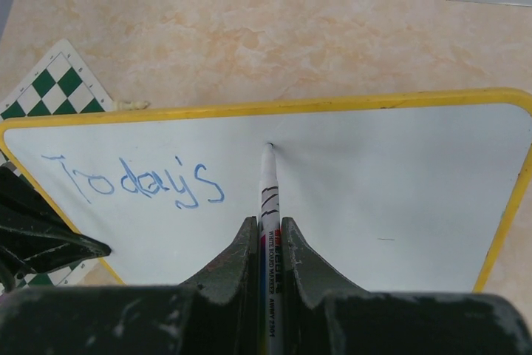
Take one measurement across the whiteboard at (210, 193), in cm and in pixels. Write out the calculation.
Physical size ≈ 34.1 cm
Opposite edges: (41, 192), (510, 197)
Apparent size = √((510 − 41)² + (197 − 192)²) = 469 px
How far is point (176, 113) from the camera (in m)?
0.186
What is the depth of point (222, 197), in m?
0.226
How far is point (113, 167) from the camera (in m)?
0.229
